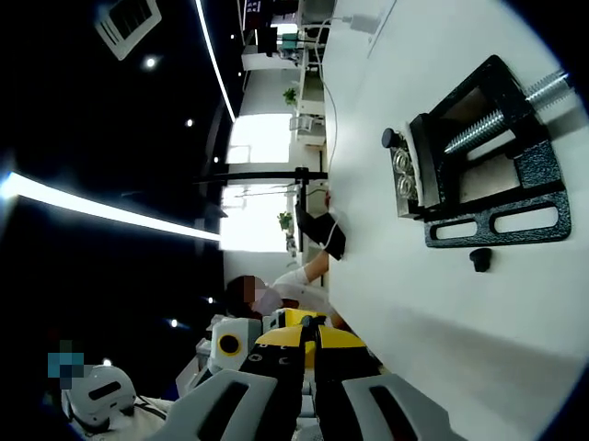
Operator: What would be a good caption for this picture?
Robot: Robot gripper beside a vise on a workbench
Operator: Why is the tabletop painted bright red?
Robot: It isn't red; the tabletop is white.
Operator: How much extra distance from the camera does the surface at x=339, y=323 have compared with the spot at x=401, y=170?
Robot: 2.1 feet.
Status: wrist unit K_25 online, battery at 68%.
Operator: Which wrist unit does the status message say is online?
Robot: K_25
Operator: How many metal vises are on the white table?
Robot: There is one vise on the table.
